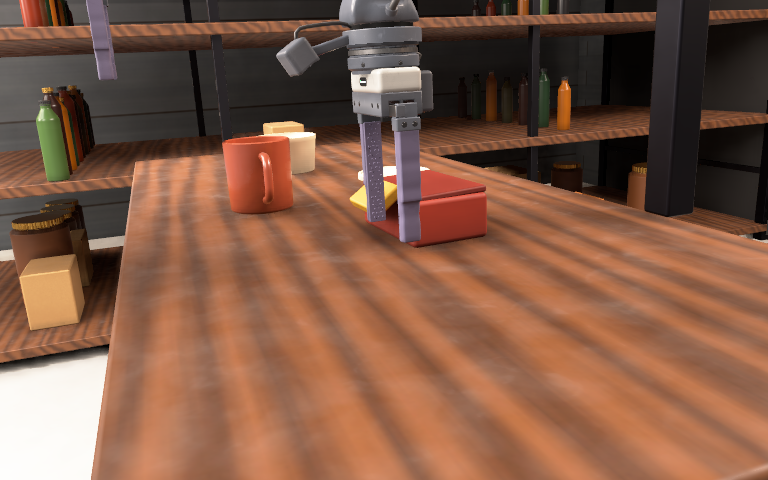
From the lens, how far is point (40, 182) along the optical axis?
2162 mm

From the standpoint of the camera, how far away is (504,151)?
16.338ft

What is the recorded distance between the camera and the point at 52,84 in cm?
381.9

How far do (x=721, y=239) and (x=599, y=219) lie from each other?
0.447 ft

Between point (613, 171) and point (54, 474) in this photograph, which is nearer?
point (54, 474)

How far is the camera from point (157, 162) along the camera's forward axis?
143.0 cm

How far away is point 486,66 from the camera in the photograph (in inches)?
187.38

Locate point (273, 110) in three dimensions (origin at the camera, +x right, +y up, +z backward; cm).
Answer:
(-74.9, 87.8, -430.0)

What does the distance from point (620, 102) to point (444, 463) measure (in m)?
4.38

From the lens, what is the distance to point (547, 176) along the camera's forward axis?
5169 millimetres

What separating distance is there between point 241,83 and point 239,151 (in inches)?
140.48

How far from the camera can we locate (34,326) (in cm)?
237.6

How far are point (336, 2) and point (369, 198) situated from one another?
3.97 m

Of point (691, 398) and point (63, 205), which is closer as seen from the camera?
point (691, 398)

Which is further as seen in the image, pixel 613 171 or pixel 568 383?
pixel 613 171

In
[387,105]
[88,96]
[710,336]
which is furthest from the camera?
[88,96]

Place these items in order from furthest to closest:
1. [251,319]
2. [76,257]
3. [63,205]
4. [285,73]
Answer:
[285,73]
[63,205]
[76,257]
[251,319]

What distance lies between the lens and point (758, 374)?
36.8 cm

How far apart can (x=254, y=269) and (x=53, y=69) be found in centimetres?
383.7

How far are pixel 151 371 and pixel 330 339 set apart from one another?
11.9 centimetres

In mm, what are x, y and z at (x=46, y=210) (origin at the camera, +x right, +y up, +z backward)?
(-1641, 143, -3083)

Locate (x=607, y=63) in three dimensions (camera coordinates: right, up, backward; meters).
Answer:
(1.513, 1.195, -4.292)

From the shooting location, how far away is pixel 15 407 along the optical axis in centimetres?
200.8
